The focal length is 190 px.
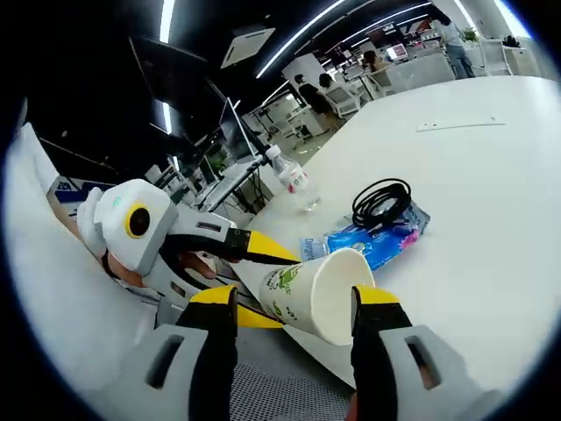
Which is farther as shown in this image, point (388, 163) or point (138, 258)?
point (388, 163)

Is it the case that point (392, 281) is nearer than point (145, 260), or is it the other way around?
point (145, 260)

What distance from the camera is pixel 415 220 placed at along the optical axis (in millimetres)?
205

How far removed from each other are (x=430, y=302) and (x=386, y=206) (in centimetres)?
17.9

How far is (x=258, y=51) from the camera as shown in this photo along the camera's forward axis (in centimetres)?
286.7

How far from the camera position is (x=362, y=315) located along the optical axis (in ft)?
0.227

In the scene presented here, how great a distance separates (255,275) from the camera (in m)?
0.380

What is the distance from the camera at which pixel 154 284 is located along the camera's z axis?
118mm

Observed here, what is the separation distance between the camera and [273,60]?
391.2cm

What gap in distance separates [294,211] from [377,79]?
2389mm

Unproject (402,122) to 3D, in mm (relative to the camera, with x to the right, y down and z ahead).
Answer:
(388, -285, 498)

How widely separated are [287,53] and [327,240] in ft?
18.344

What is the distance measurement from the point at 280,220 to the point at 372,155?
1.037 feet

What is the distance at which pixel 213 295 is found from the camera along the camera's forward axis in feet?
0.292

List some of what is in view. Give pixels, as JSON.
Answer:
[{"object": "tabletop", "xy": [491, 203]}]

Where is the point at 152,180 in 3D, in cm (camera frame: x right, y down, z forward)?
(-341.9, -64.0, 368.2)

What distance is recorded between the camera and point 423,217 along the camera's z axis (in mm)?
200

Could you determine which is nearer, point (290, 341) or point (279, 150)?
point (290, 341)
